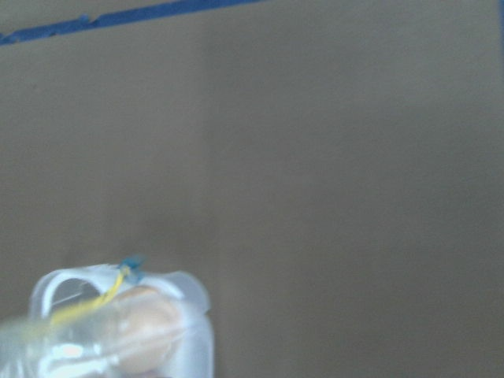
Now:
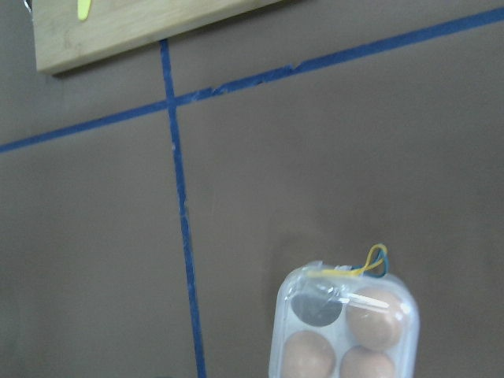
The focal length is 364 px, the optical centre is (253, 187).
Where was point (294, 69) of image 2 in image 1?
[91, 23]
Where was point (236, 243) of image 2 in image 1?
[4, 227]
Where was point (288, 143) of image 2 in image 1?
[74, 111]
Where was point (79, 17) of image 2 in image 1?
out of view
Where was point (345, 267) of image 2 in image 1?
[108, 268]
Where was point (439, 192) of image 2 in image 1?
[223, 189]
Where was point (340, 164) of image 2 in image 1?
[125, 142]
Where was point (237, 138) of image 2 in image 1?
[21, 98]
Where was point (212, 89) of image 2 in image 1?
[2, 35]
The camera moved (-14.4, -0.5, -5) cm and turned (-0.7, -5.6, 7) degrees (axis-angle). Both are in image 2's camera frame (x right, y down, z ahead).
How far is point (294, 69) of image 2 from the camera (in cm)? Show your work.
Match in image 1: (91, 23)
Lens distortion: small
Corrected for the turn = (91, 23) rotated by (0.7, 5.6, -7) degrees = (113, 42)
Disparity in x = 113 - 294 = -181 px
Pixels from centre = 113 - 253 = -140 px
Depth = (focal length * move right - pixels from centre * move ahead) / disparity = (364 * (-14.4) - (-140) * (-5)) / (-181) = (-5241.6 - 700) / (-181) = -5941.6 / (-181) = 32.8 cm
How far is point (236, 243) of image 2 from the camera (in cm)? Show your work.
Match in image 1: (4, 227)
Lens distortion: small
Corrected for the turn = (4, 227) rotated by (0.7, 5.6, -7) degrees = (59, 247)
Disparity in x = 59 - 236 = -177 px
Pixels from centre = 59 - 253 = -194 px
Depth = (focal length * move right - pixels from centre * move ahead) / disparity = (364 * (-14.4) - (-194) * (-5)) / (-177) = (-5241.6 - 970) / (-177) = -6211.6 / (-177) = 35.1 cm
